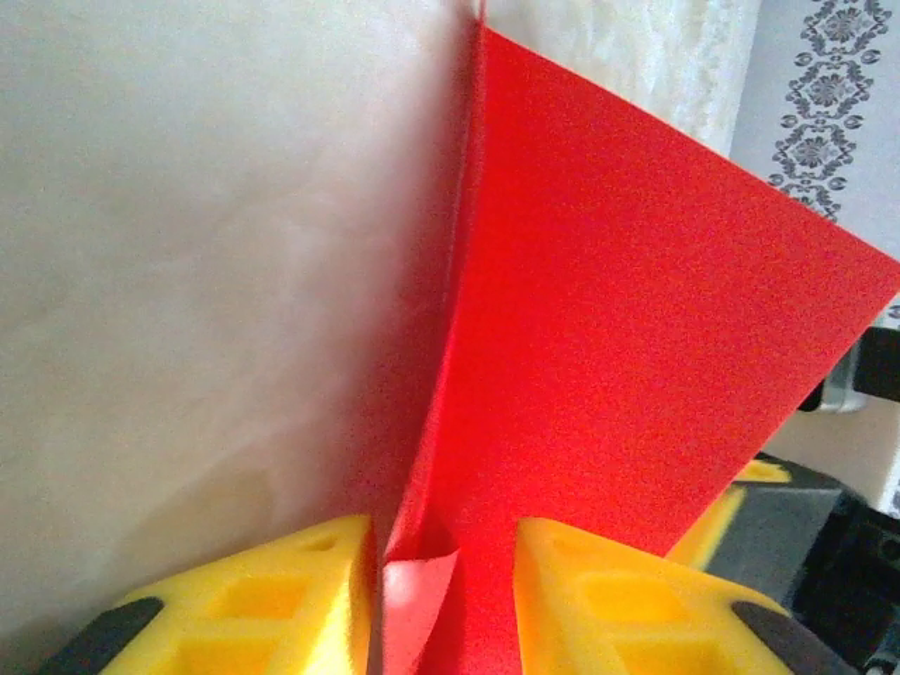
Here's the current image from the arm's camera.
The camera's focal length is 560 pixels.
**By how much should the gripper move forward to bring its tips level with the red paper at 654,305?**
Looks like 3 centimeters.

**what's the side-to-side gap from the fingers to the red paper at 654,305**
Just about 4 centimeters right.

